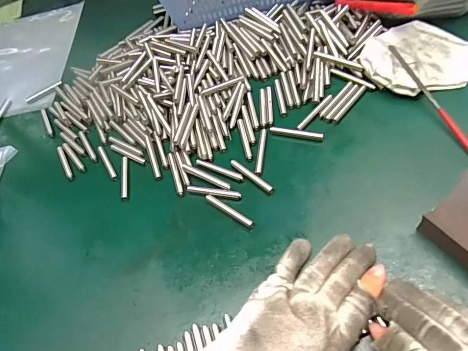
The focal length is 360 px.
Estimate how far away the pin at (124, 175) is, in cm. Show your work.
Endpoints: (124, 156), (124, 199)
Physical size ≈ 4.9 cm
Size in the image = 199 − 156 = 43 px
Distance from the camera = focal length × physical size ÷ size in the image = 360 × 4.9 ÷ 43 = 41.0 cm
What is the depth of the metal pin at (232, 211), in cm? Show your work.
Endpoints: (205, 196), (252, 226)
Physical size ≈ 5.5 cm
Size in the image = √((252 − 205)² + (226 − 196)²) = 56 px
Distance from the camera = focal length × physical size ÷ size in the image = 360 × 5.5 ÷ 56 = 35.4 cm
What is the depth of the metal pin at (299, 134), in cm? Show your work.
Endpoints: (269, 129), (323, 137)
Physical size ≈ 5.9 cm
Size in the image = √((323 − 269)² + (137 − 129)²) = 55 px
Distance from the camera = focal length × physical size ÷ size in the image = 360 × 5.9 ÷ 55 = 38.6 cm
